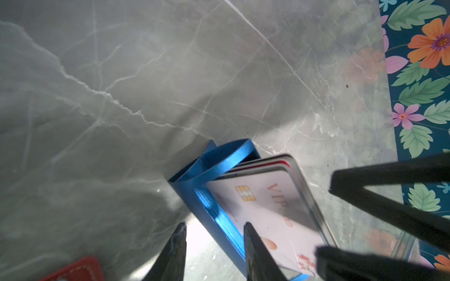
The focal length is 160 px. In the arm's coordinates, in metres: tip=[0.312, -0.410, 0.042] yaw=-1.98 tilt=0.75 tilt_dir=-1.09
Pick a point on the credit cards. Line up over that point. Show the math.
Credit cards: at (268, 206)
Spot straight below the gripper: (215, 225)
Offset right in the picture ≈ 0.018 m
Offset up in the picture ≈ 0.016 m
Picture right, in the arm's axes = (cos(yaw), sin(yaw)) = (cos(-1.98), sin(-1.98)) = (-0.398, -0.917)
Picture up, in the arm's axes = (-sin(yaw), cos(yaw)) = (0.917, -0.398)
Move = offset right × picture right + offset up × picture up = 0.018 × (-0.398, -0.917) + 0.016 × (0.917, -0.398) = (0.008, -0.023) m
Target = tip + move = (0.312, -0.410) + (0.008, -0.023) = (0.320, -0.433) m
Distance to move = √(0.008² + (-0.023)²) = 0.024 m
Lined up already (within 0.02 m)? 0.024 ≥ 0.02, so no
